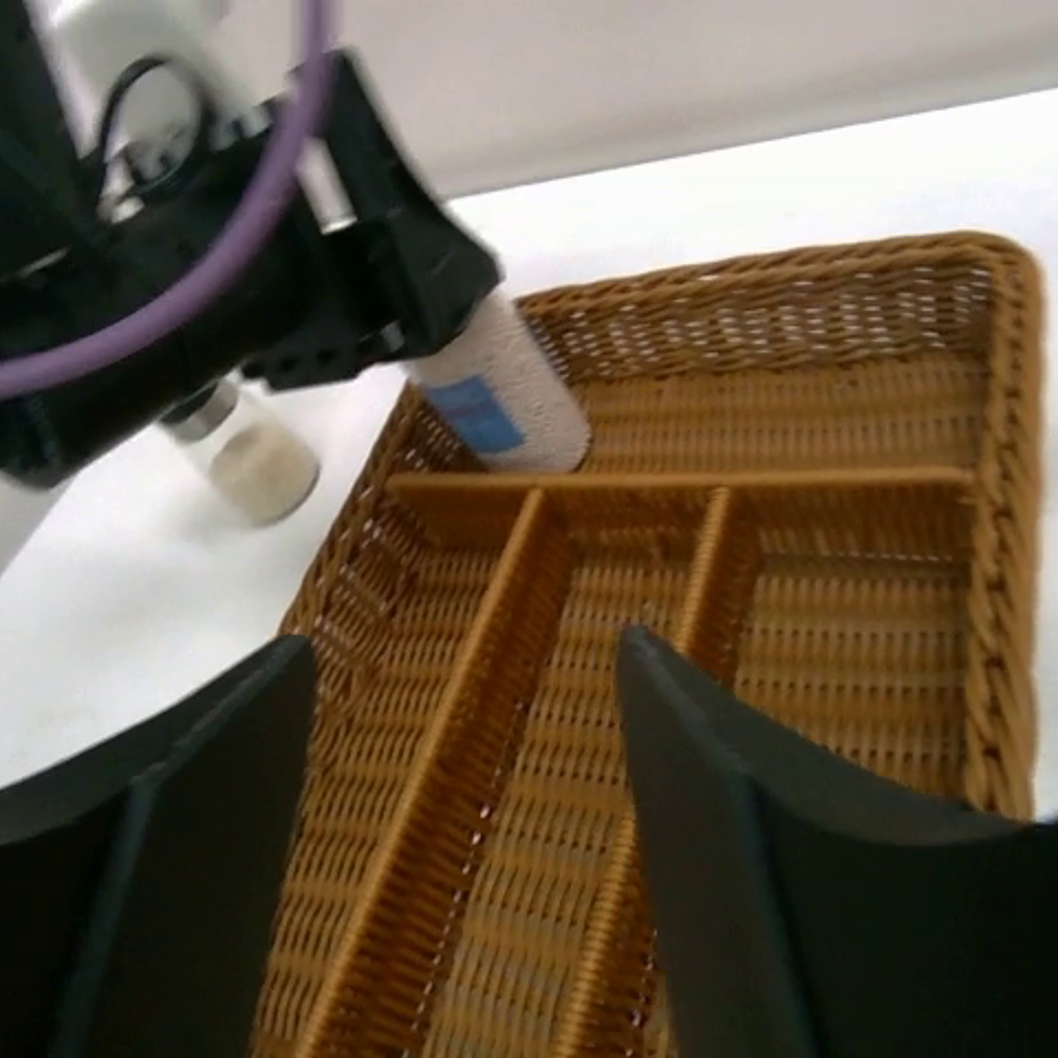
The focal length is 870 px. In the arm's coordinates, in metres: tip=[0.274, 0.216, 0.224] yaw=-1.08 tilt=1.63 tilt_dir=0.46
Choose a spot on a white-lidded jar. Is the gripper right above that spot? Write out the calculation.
White-lidded jar: at (232, 435)
Where the gripper would land: (755, 966)
Offset right in the image ≈ -0.230 m
Offset up in the image ≈ 0.311 m
Image right, in the arm's axes = (cos(yaw), sin(yaw)) = (cos(-1.08), sin(-1.08)) = (0.471, -0.882)
Image up, in the arm's axes = (-sin(yaw), cos(yaw)) = (0.882, 0.471)
Move = offset right × image right + offset up × image up = -0.230 × (0.471, -0.882) + 0.311 × (0.882, 0.471) = (0.166, 0.349) m
Goal = tip + move = (0.274, 0.216) + (0.166, 0.349) = (0.440, 0.565) m
Distance to move = √(0.166² + 0.349²) = 0.386 m
Lined up (within 0.02 m)? 0.386 ≥ 0.02, so no
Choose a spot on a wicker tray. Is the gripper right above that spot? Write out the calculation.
Wicker tray: at (805, 490)
Where the gripper would land: (755, 966)
Offset right in the image ≈ 0.062 m
Offset up in the image ≈ 0.141 m
Image right, in the arm's axes = (cos(yaw), sin(yaw)) = (cos(-1.08), sin(-1.08)) = (0.471, -0.882)
Image up, in the arm's axes = (-sin(yaw), cos(yaw)) = (0.882, 0.471)
Move = offset right × image right + offset up × image up = 0.062 × (0.471, -0.882) + 0.141 × (0.882, 0.471) = (0.154, 0.012) m
Goal = tip + move = (0.274, 0.216) + (0.154, 0.012) = (0.428, 0.228) m
Distance to move = √(0.154² + 0.012²) = 0.154 m
Lined up (within 0.02 m)? 0.154 ≥ 0.02, so no
